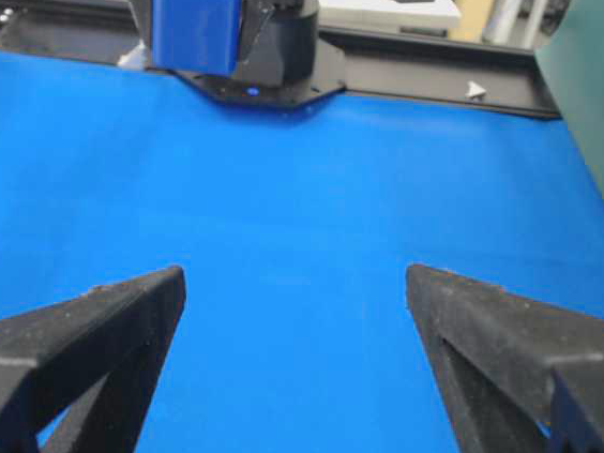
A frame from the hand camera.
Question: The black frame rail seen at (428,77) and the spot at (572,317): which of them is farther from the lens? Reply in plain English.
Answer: The black frame rail seen at (428,77).

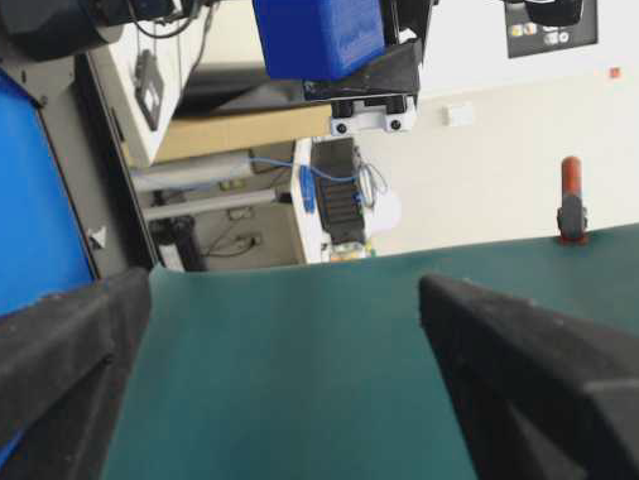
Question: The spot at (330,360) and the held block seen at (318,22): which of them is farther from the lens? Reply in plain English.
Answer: The spot at (330,360).

